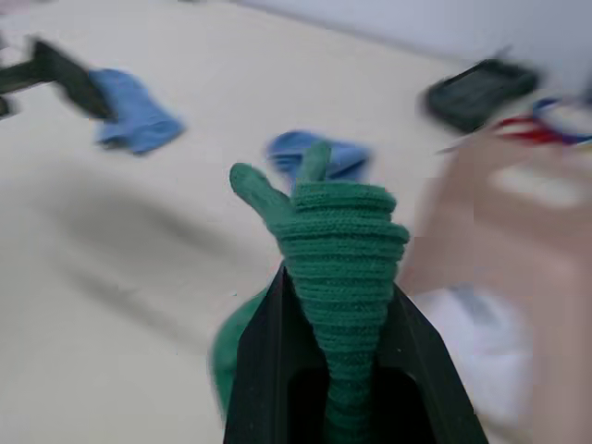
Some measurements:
How far off is point [16, 77] from whoever took this picture? No need to be exact. -> The camera sees point [16, 77] at a depth of 23 cm.
How far off is point [132, 201] from whoever took this picture? No need to be exact. -> The camera sees point [132, 201] at a depth of 36 cm.
How far off is point [446, 91] from whoever took this picture? No need to be exact. -> The camera sees point [446, 91] at a depth of 49 cm.
